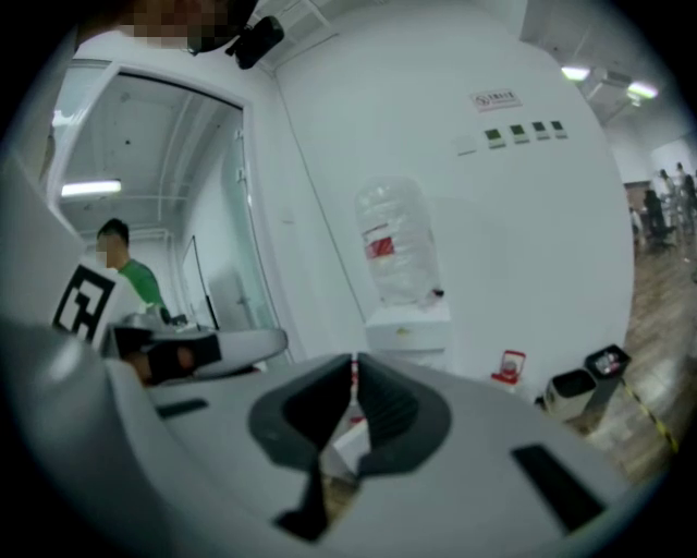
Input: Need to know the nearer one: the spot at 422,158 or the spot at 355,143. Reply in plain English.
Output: The closer one is the spot at 422,158.
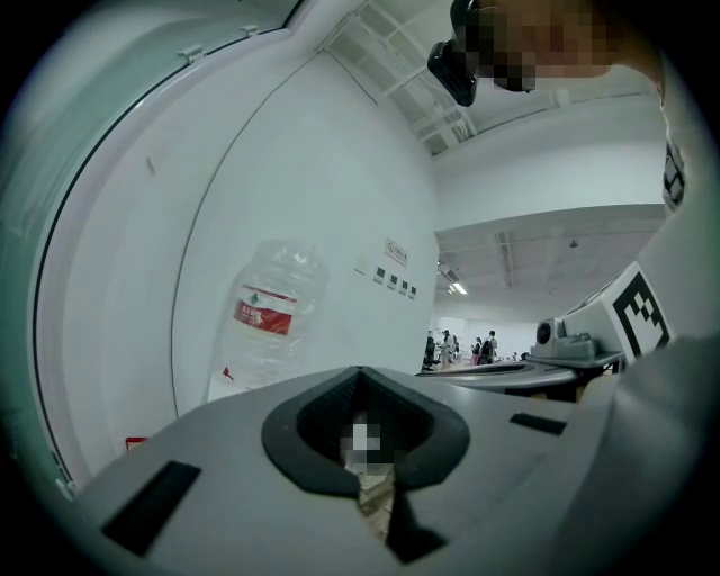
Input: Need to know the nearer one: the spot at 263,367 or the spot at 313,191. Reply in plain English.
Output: The closer one is the spot at 263,367.
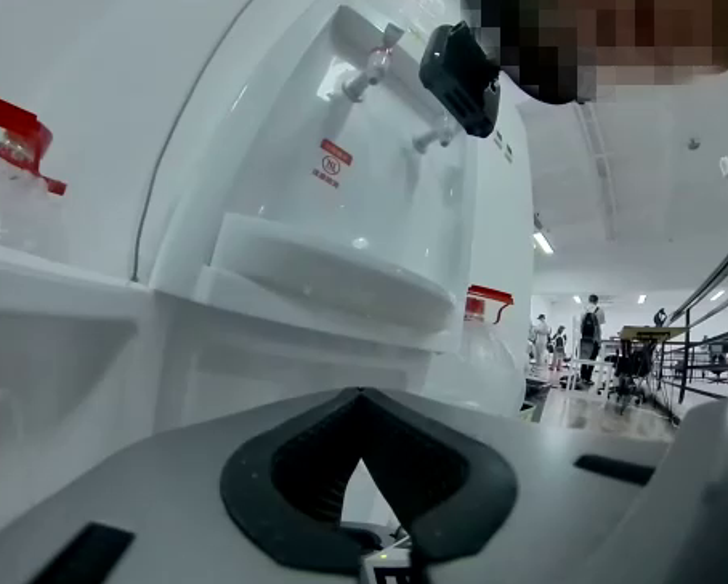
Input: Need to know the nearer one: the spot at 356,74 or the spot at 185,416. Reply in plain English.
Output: The closer one is the spot at 185,416.
